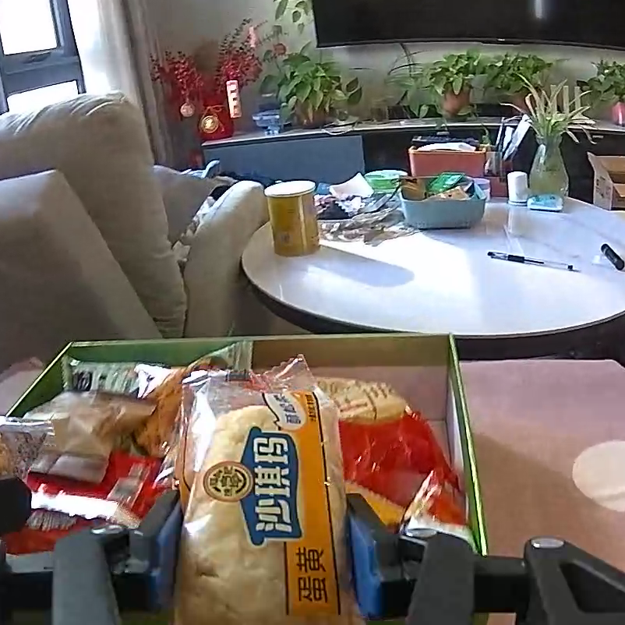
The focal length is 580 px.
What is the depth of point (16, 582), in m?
0.08
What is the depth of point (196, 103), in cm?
224.9
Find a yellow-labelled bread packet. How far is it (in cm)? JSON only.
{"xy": [262, 588], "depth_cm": 11.1}
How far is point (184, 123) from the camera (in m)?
2.31
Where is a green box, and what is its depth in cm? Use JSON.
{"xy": [370, 352], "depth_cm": 37.0}
